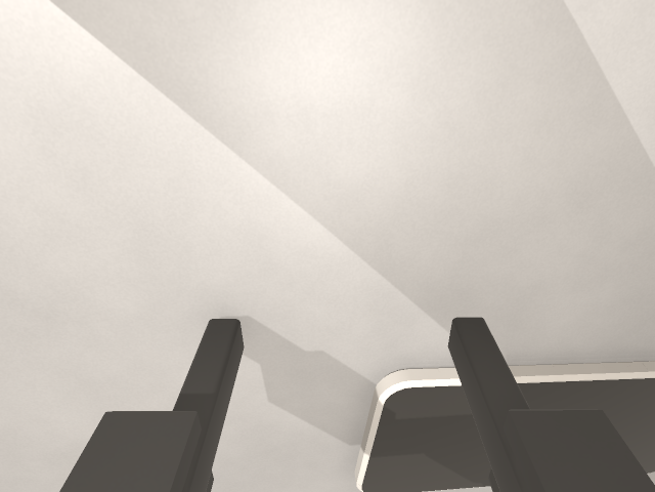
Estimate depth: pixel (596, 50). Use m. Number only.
0.096
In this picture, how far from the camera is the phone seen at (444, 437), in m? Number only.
0.164
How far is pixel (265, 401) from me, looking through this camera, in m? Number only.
0.151
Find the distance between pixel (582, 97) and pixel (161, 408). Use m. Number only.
0.163
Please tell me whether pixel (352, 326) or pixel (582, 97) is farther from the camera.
pixel (352, 326)
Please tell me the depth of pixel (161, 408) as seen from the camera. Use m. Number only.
0.146
